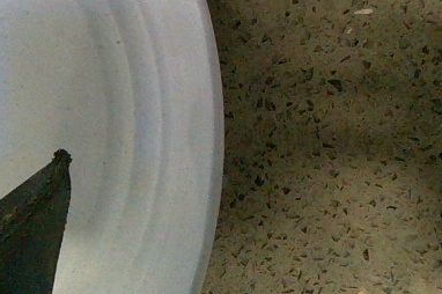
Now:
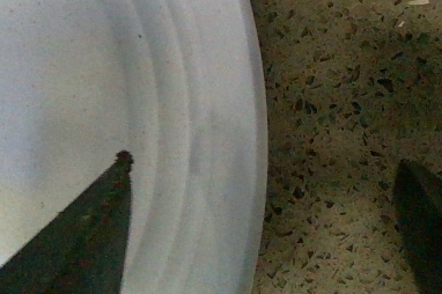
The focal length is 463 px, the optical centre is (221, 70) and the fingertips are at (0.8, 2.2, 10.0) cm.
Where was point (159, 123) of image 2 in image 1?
[135, 119]
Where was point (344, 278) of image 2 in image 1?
[299, 256]
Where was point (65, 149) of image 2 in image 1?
[52, 143]
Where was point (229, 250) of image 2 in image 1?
[195, 229]
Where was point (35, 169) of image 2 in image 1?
[25, 161]
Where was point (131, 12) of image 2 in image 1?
[110, 21]
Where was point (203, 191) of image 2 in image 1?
[172, 178]
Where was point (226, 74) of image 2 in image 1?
[191, 76]
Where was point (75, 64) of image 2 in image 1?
[60, 67]
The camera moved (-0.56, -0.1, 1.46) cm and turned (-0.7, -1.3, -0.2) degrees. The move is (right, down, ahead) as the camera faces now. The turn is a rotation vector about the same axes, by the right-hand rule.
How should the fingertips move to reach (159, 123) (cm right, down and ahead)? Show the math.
Match in image 1: (135, 119)
Lens distortion: small
Without the rotation = (135, 119) rotated by (0.7, 1.3, 0.2) degrees = (146, 113)
Parallax in x = 146 − 159 = -13 px
Pixels from centre = 146 − 221 = -75 px
Depth = (focal length × move right − pixels from centre × move ahead) ÷ parallax = (463 × (-0.56) − (-75) × 1.46) ÷ (-13) = (-259.28 − (-109.5)) ÷ (-13) = -149.78 ÷ (-13) = 11.5 cm
Right of the camera = (x − centre x) × depth ÷ focal length = (159 − 221) × 11.5 ÷ 463 = -1.5 cm
Down from the camera = (y − centre y) × depth ÷ focal length = (123 − 70) × 11.5 ÷ 463 = 1.3 cm
Offset = (right, down, depth) − fingertips = (-1.5, 1.3, 11.5) − (0.8, 2.2, 10.0) = (-2.3, -0.9, 1.5) cm
Between the fingers? no
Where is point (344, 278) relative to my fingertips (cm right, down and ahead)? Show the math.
Match in image 1: (299, 256)
Lens distortion: small
Without the rotation = (299, 256) rotated by (0.7, 1.3, 0.2) degrees = (309, 250)
Parallax in x = 309 − 344 = -35 px
Pixels from centre = 309 − 221 = 88 px
Depth = (focal length × move right − pixels from centre × move ahead) ÷ parallax = (463 × (-0.56) − 88 × 1.46) ÷ (-35) = (-259.28 − 128.48) ÷ (-35) = -387.76 ÷ (-35) = 11.1 cm
Right of the camera = (x − centre x) × depth ÷ focal length = (344 − 221) × 11.1 ÷ 463 = 2.9 cm
Down from the camera = (y − centre y) × depth ÷ focal length = (278 − 70) × 11.1 ÷ 463 = 5.0 cm
Offset = (right, down, depth) − fingertips = (2.9, 5.0, 11.1) − (0.8, 2.2, 10.0) = (2.1, 2.8, 1.1) cm
Between the fingers? no
